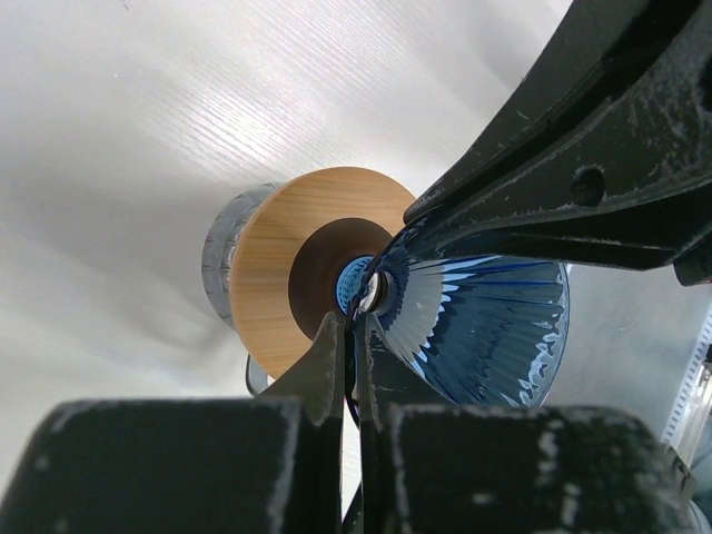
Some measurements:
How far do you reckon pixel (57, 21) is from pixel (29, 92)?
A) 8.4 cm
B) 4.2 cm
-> B) 4.2 cm
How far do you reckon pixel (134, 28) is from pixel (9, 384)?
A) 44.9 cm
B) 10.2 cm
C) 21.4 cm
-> C) 21.4 cm
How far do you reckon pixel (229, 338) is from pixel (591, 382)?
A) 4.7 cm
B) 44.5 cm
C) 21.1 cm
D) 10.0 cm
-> B) 44.5 cm
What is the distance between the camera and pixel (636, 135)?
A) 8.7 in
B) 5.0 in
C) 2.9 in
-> C) 2.9 in
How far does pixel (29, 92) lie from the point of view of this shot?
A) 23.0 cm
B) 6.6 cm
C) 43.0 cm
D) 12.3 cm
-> A) 23.0 cm
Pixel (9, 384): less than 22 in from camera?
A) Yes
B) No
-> A) Yes
